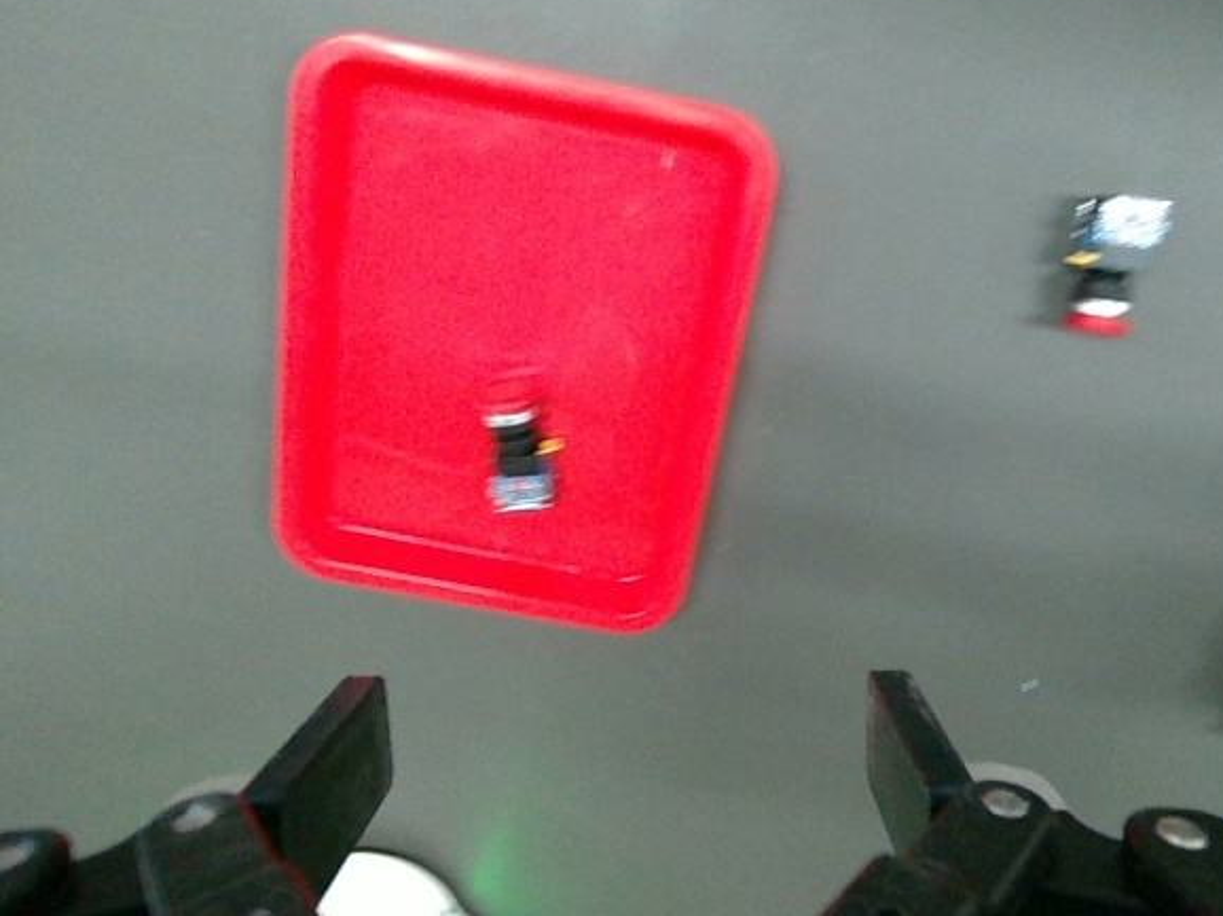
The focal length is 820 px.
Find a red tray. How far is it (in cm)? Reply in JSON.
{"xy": [500, 218], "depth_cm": 48.6}
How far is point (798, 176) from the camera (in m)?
0.476
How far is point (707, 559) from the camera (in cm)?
55.8
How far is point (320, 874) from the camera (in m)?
0.125
